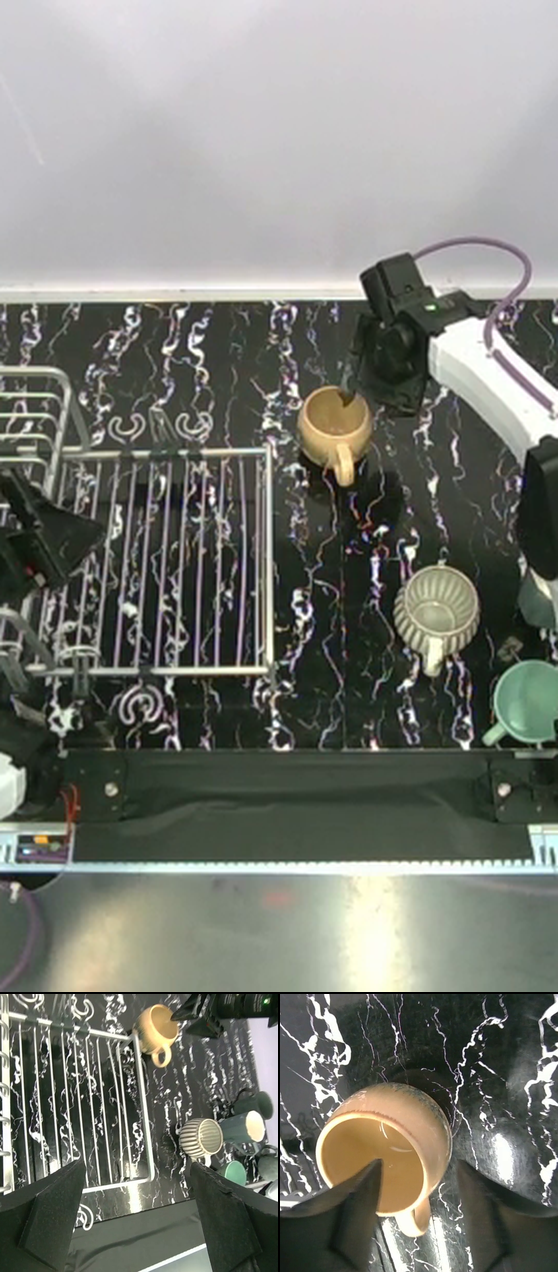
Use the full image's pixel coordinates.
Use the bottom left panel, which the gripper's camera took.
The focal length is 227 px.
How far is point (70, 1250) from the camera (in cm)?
41.2
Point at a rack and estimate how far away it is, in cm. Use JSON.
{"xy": [146, 1127], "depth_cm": 43.2}
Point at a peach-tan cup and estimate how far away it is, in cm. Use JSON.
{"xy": [154, 1026], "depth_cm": 54.0}
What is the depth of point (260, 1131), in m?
0.610
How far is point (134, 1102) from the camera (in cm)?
54.1
